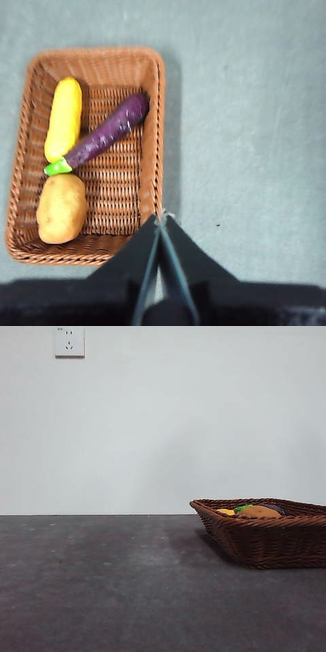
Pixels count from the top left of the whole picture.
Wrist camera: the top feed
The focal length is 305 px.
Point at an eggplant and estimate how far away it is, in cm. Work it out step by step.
Location: (104, 135)
Edge pixels: (61, 172), (148, 98)
Span in the image = √((148 − 61)² + (172 − 98)²) = 114 px
Real span ≈ 15.6 cm
Distance from the camera = focal length × real span / span in the image = 305 × 15.6 / 114 = 41.7 cm
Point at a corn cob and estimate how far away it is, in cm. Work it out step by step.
Location: (64, 128)
Edge pixels: (50, 118), (80, 123)
Span in the image = √((80 − 50)² + (123 − 118)²) = 30 px
Real span ≈ 4.3 cm
Distance from the camera = focal length × real span / span in the image = 305 × 4.3 / 30 = 43.7 cm
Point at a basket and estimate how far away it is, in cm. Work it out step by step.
Location: (157, 122)
Edge pixels: (82, 264), (88, 48)
Span in the image = √((88 − 82)² + (264 − 48)²) = 216 px
Real span ≈ 29.0 cm
Distance from the camera = focal length × real span / span in the image = 305 × 29.0 / 216 = 40.9 cm
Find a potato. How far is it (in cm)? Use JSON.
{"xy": [62, 209], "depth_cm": 37.6}
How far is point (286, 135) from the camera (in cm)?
44.9
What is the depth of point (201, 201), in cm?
43.6
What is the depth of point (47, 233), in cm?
37.6
